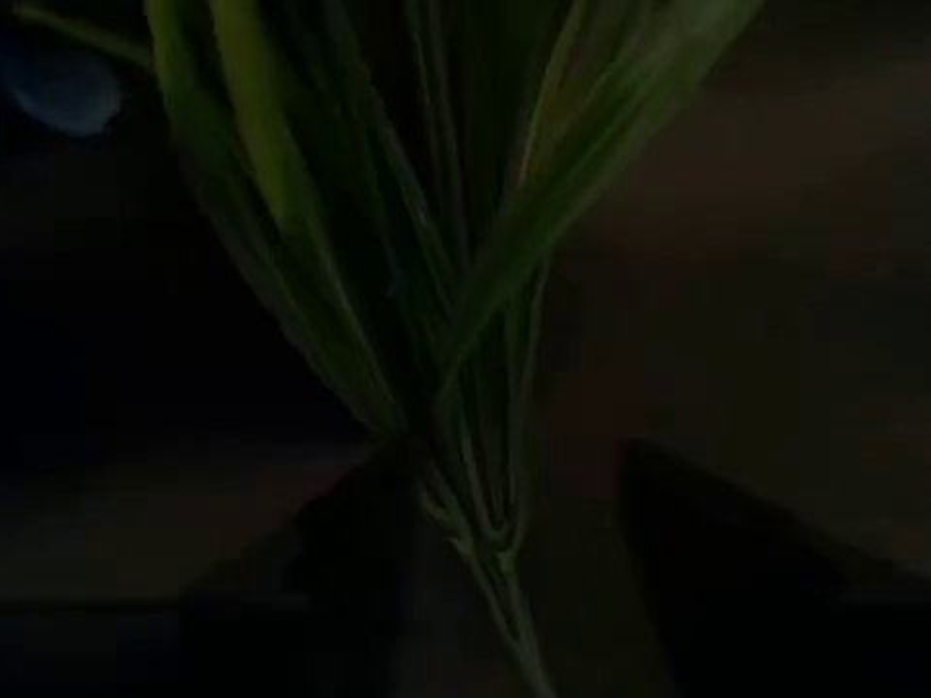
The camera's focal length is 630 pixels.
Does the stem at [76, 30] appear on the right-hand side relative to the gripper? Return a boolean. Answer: false
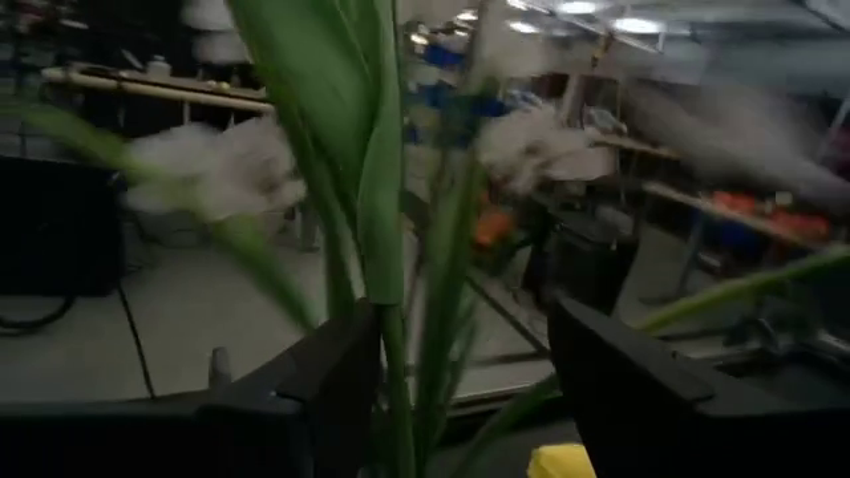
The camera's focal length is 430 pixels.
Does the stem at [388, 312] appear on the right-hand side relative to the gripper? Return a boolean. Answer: false
